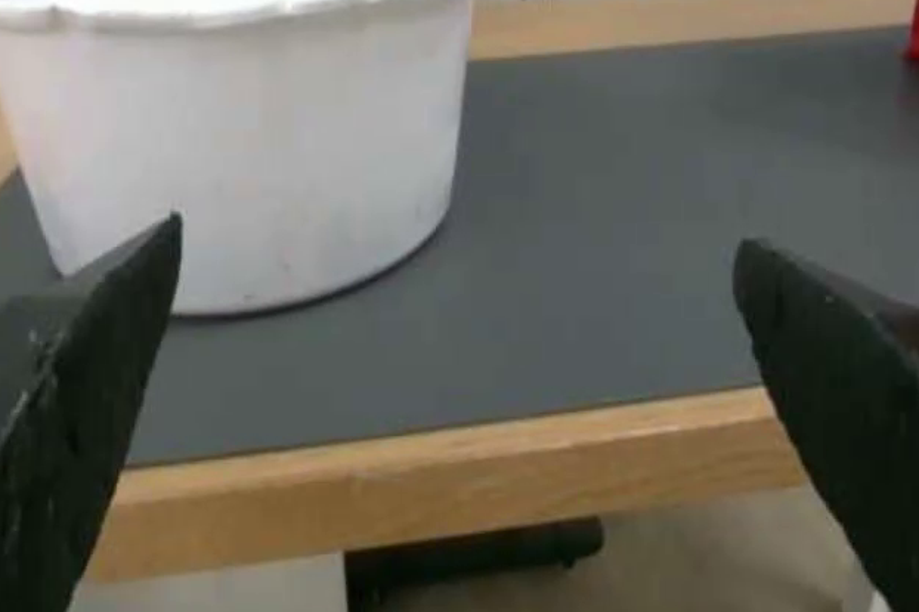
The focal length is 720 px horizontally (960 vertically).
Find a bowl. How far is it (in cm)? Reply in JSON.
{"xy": [231, 113], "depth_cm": 25.4}
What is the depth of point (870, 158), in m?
0.399
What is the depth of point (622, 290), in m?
0.301
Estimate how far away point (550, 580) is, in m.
1.235
